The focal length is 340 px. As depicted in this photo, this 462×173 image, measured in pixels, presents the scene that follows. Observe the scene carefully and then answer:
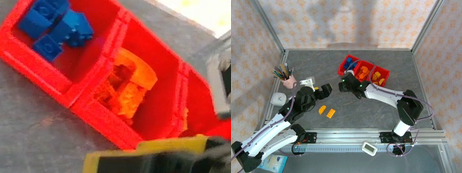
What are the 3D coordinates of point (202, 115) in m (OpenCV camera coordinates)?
(0.141, 0.048, 0.584)

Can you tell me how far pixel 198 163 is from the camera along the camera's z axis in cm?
18.9

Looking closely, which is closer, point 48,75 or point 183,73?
point 48,75

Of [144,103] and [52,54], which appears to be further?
[144,103]

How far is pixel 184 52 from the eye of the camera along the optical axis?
0.753 meters

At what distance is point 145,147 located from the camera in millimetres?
301

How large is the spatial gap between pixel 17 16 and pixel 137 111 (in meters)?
0.242

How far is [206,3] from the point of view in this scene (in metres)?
0.849

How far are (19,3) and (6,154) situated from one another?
0.167m

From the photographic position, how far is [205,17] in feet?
2.921

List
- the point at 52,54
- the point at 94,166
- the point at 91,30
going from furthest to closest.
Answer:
1. the point at 91,30
2. the point at 52,54
3. the point at 94,166

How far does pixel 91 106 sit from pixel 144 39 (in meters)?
0.163

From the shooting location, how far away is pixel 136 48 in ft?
1.735

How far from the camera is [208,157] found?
19.6cm

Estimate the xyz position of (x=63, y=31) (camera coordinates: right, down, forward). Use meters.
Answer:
(-0.069, -0.073, 0.448)

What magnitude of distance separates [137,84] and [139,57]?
76 millimetres

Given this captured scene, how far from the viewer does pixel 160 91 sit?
1.694ft

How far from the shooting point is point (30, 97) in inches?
15.95

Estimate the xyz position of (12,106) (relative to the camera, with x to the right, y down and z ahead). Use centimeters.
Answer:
(-11.8, 2.3, 37.9)

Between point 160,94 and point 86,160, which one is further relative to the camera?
point 160,94

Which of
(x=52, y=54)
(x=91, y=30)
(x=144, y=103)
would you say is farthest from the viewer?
(x=144, y=103)

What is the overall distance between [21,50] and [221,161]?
255 millimetres

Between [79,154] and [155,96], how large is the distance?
0.161m
